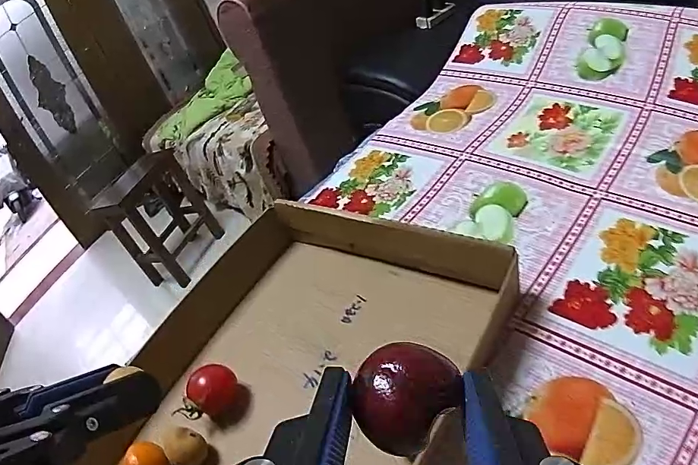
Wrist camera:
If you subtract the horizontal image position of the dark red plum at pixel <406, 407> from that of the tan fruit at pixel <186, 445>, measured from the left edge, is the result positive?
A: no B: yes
A
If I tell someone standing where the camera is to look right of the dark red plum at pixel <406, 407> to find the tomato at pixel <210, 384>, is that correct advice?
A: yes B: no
B
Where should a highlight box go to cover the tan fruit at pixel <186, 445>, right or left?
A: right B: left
B
